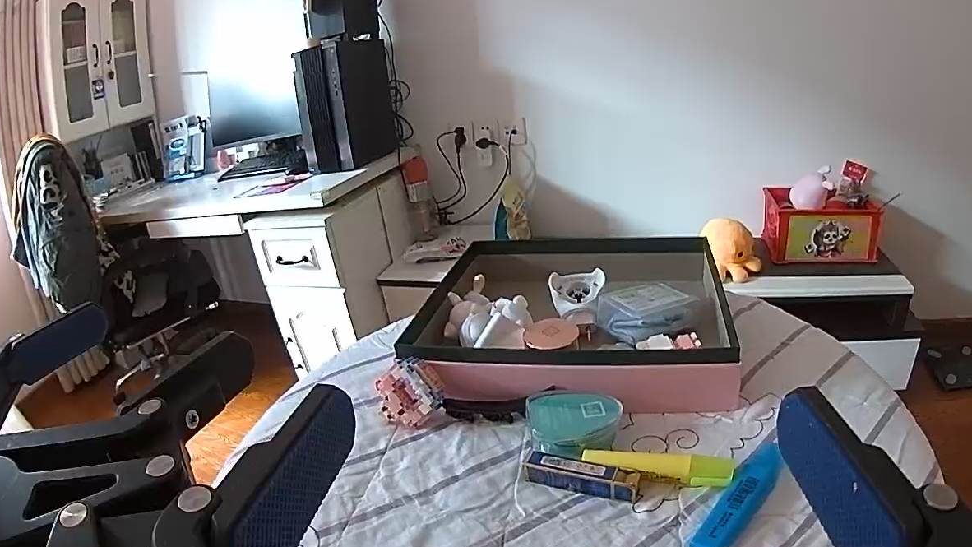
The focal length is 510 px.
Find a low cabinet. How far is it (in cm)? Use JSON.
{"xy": [835, 294], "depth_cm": 115.1}
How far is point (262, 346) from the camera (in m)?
1.83
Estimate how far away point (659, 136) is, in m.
1.47
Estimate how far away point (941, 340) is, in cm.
144.8
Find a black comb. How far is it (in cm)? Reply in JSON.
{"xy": [482, 410], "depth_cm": 39.0}
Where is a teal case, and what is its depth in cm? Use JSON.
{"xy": [574, 419], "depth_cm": 34.9}
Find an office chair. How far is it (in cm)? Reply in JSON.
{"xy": [128, 285], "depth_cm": 127.7}
